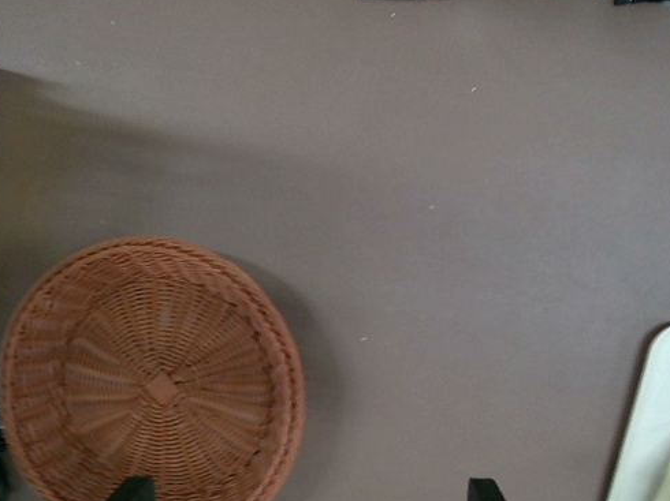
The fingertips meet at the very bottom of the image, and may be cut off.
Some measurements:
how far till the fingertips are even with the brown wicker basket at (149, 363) Approx. 355 mm.
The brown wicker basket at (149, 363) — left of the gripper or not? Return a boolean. True
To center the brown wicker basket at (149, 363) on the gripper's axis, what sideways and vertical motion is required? Left: 188 mm, then down: 53 mm.
